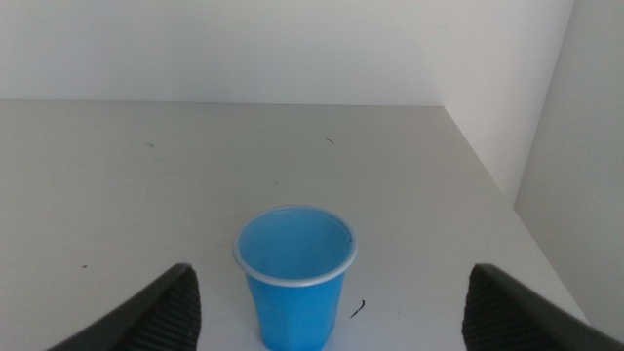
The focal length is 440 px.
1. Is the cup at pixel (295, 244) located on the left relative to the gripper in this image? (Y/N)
Y.
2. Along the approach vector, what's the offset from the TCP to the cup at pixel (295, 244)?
The cup at pixel (295, 244): 159 mm.
